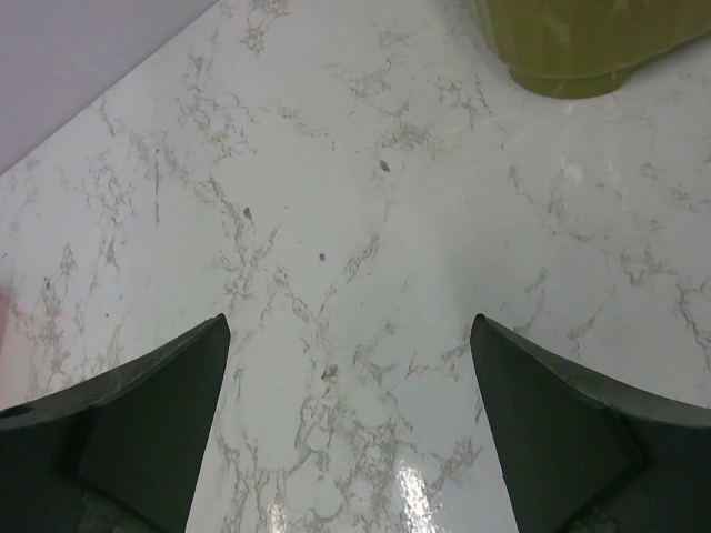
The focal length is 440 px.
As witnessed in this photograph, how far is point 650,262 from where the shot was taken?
21.8 cm

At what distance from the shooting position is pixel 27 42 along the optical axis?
20.19 inches

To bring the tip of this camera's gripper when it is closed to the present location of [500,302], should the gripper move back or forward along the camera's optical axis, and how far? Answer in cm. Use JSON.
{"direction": "forward", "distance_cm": 9.8}

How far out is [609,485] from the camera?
0.232 feet

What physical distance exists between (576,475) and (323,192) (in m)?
0.282

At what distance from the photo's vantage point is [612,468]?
70 mm

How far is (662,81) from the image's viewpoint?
0.795ft

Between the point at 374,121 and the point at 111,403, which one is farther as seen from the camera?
the point at 374,121

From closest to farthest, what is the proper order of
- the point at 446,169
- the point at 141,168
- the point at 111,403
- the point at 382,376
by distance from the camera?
the point at 111,403, the point at 382,376, the point at 446,169, the point at 141,168

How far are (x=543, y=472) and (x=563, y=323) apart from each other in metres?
0.150

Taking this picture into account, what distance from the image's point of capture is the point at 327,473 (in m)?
0.265

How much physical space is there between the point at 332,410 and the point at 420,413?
59 mm

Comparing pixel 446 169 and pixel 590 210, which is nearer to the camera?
pixel 590 210

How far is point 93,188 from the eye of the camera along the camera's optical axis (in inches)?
20.42

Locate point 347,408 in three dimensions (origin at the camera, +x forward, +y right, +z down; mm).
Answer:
(272, -4, 88)

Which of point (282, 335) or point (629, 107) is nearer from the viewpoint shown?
point (629, 107)

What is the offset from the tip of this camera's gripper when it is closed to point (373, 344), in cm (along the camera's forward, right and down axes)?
(12.8, 1.5, 2.8)

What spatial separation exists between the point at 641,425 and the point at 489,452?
181mm

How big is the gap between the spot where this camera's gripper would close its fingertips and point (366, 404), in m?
0.134

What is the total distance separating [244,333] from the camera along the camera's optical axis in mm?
331

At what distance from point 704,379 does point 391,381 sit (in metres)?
0.153

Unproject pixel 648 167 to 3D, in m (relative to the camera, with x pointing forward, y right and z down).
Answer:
(0.232, 0.159, -0.054)

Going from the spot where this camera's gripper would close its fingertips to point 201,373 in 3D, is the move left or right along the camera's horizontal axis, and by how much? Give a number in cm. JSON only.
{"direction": "left", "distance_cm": 4.2}

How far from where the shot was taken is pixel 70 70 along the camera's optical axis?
21.80 inches

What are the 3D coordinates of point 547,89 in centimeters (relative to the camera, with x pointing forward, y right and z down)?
(26.6, 12.0, -11.0)

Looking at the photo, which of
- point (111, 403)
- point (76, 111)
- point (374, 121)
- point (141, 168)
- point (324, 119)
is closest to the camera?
point (111, 403)

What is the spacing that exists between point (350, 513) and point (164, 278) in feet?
0.862
